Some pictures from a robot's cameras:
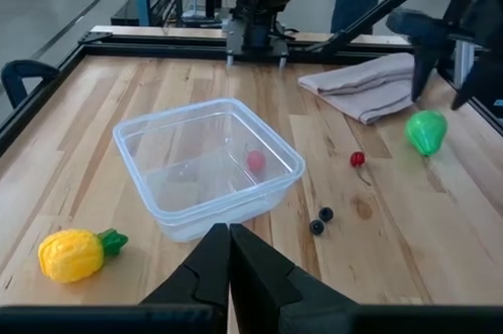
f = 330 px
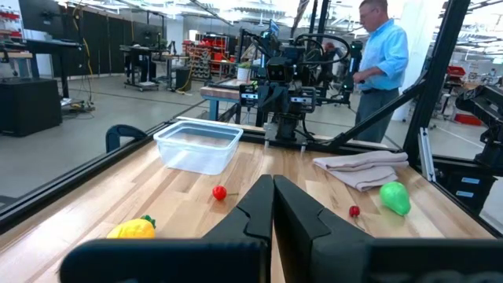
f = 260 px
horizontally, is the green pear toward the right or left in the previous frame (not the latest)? right
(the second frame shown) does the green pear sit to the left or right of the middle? right
